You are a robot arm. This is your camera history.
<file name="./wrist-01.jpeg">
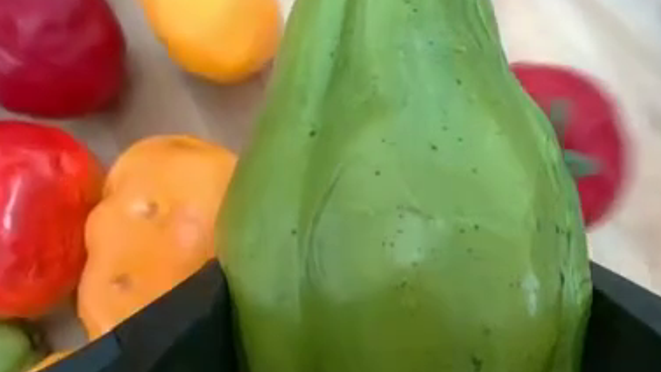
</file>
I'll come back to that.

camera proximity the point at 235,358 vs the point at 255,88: the point at 235,358
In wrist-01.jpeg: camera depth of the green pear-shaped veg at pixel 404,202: 3.4 inches
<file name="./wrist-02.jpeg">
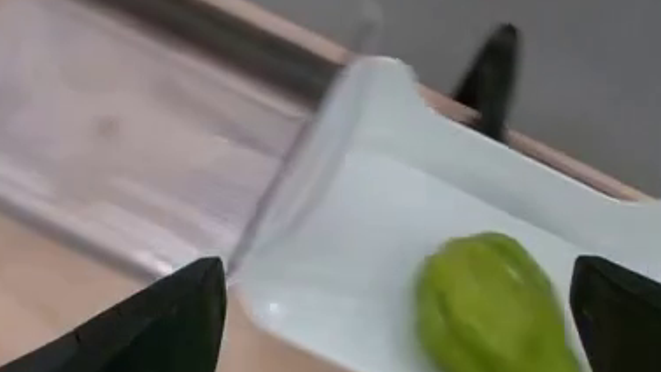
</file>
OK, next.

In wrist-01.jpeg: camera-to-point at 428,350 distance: 3.2 inches
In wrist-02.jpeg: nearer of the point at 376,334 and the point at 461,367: the point at 461,367
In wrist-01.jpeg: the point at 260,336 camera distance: 3.6 inches
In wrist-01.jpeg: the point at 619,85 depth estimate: 9.7 inches
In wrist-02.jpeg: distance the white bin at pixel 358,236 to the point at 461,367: 3.7 inches
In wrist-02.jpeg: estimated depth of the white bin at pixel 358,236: 12.4 inches
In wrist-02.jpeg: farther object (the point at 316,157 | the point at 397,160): the point at 397,160
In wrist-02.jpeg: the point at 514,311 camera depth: 9.9 inches
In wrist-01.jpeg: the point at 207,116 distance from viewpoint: 10.9 inches
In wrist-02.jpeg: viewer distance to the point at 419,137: 12.2 inches
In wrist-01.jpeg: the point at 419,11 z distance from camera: 3.8 inches
